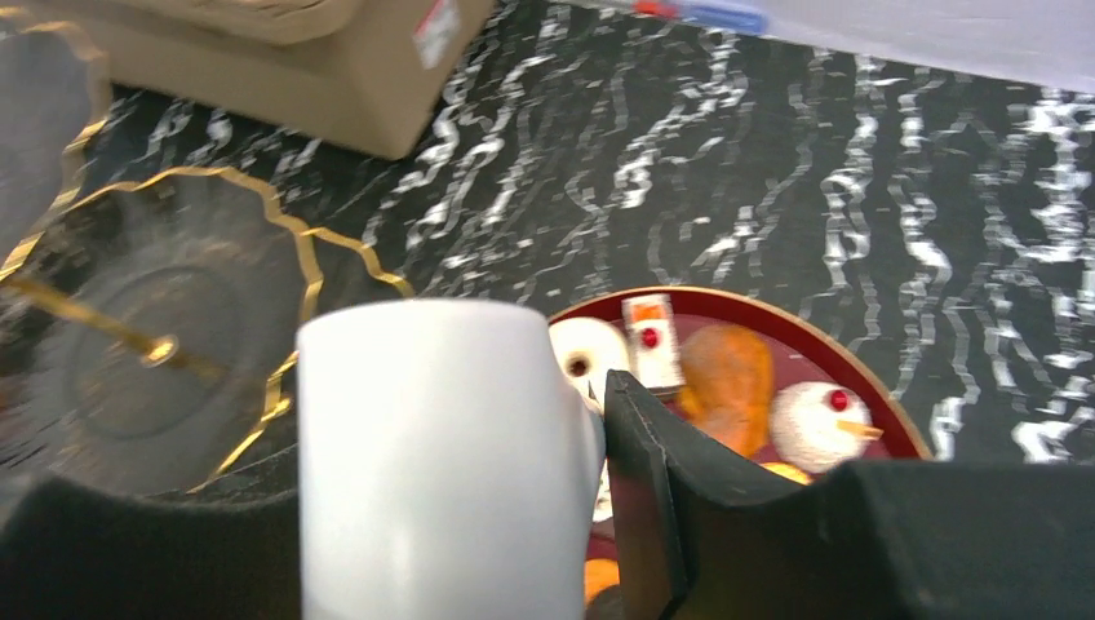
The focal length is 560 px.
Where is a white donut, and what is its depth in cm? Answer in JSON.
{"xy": [815, 444], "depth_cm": 32.7}
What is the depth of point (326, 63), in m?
0.367
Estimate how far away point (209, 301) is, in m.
0.308
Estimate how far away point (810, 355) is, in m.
0.365
